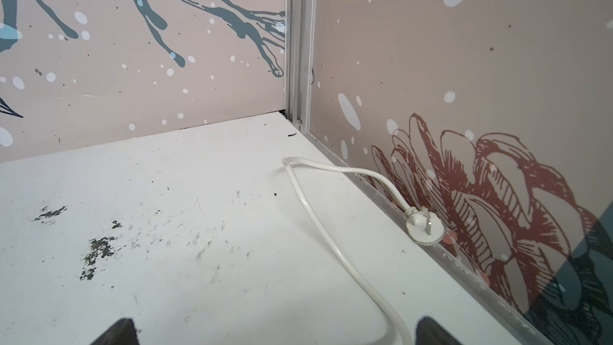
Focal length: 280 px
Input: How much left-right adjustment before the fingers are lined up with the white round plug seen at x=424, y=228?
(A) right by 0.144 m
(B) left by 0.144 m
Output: (A)
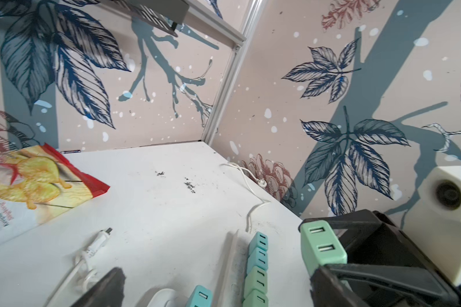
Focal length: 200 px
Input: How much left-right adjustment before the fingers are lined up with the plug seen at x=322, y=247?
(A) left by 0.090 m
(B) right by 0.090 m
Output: (B)
